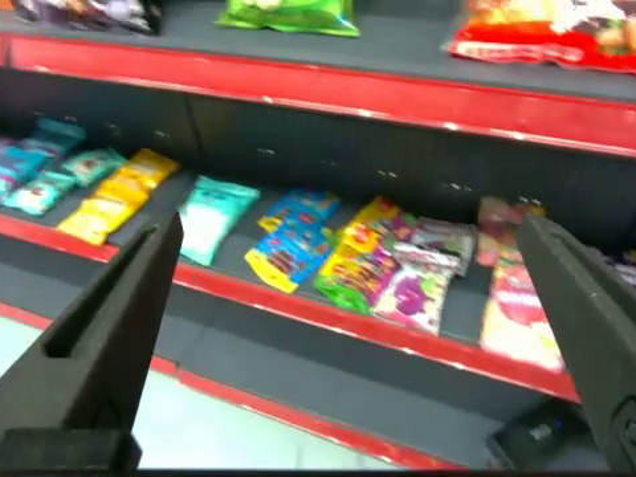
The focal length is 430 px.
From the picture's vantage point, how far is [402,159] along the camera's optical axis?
0.798m

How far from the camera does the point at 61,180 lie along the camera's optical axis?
94.4 cm

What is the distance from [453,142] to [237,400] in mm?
732

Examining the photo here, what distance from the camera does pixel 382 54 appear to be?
0.424 meters

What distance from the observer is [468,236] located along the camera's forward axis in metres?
0.768

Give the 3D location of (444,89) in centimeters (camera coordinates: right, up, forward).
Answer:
(11.2, 13.1, 38.3)

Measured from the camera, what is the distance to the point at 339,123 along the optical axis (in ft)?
2.598

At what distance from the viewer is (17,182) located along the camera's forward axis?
965mm

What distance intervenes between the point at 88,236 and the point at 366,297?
544 millimetres

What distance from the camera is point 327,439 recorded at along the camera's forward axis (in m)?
0.950

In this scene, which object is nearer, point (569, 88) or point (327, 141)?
point (569, 88)

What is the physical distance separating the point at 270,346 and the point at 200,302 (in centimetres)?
24.5

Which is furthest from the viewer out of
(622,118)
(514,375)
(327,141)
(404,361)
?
(404,361)

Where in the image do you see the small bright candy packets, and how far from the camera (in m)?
(334, 252), 0.749 m

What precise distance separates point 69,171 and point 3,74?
30.8 cm

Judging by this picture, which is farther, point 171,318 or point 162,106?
point 171,318

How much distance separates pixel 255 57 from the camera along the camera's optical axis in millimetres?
436

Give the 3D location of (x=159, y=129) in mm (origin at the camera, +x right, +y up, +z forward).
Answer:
(-349, 240, 958)
